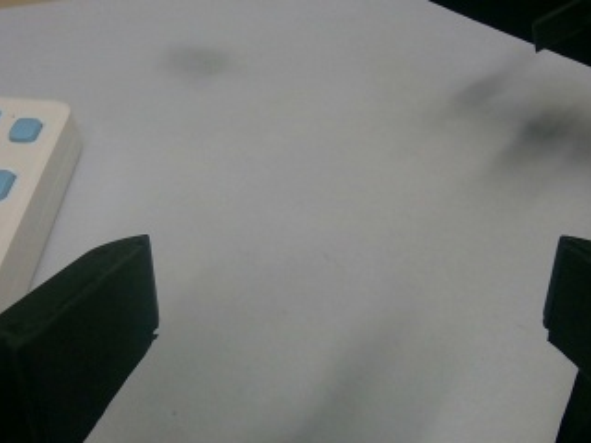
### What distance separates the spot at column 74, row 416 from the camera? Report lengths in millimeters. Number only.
65

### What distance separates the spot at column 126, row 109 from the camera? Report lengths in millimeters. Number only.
285

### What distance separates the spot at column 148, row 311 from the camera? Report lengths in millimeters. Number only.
85

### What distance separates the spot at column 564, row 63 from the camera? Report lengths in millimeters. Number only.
485

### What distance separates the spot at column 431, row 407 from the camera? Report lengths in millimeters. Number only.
171

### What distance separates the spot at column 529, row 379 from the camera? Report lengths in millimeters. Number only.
185

